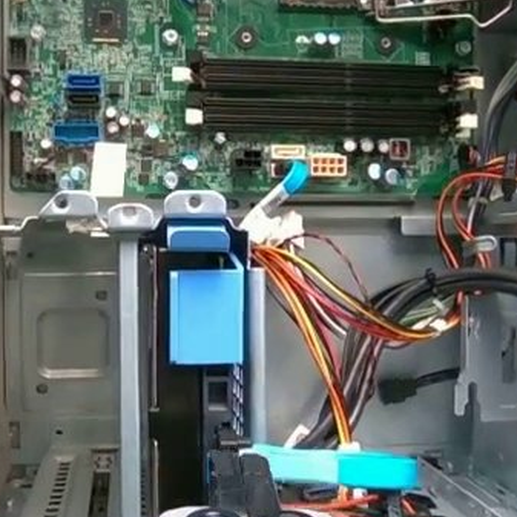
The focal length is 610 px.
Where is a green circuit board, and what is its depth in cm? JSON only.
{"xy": [106, 11], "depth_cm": 30.0}
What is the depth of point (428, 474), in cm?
31.1
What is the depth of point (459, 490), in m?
0.28
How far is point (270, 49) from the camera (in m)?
0.31
